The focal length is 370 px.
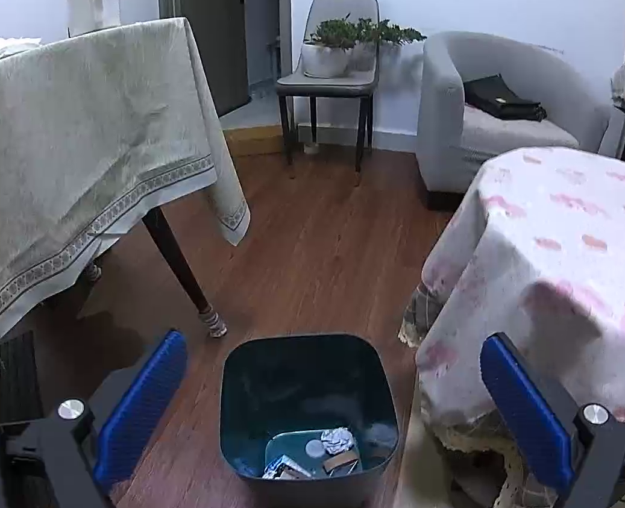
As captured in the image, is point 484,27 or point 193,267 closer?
point 193,267

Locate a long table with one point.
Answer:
(2, 166)

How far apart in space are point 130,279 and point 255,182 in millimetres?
747

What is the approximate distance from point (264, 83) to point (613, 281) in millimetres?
3418

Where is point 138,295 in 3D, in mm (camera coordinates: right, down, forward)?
(-526, 132, 1032)

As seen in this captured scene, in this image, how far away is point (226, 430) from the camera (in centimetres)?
45.0

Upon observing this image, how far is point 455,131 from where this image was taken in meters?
1.128

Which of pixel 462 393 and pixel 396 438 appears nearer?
pixel 462 393

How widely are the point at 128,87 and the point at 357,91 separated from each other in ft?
3.553

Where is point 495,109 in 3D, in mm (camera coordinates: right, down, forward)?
(696, -546, 1214)

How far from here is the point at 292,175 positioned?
166.9 centimetres

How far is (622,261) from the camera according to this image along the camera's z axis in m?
0.271

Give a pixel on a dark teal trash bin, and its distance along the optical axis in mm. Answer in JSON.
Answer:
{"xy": [273, 372], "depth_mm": 581}

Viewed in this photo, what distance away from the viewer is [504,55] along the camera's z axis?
1.347 metres

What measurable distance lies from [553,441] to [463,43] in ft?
5.649

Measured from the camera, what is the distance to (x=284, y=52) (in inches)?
69.28

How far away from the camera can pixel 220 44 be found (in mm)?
2369

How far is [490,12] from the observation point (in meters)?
1.325

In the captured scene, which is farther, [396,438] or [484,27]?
[484,27]
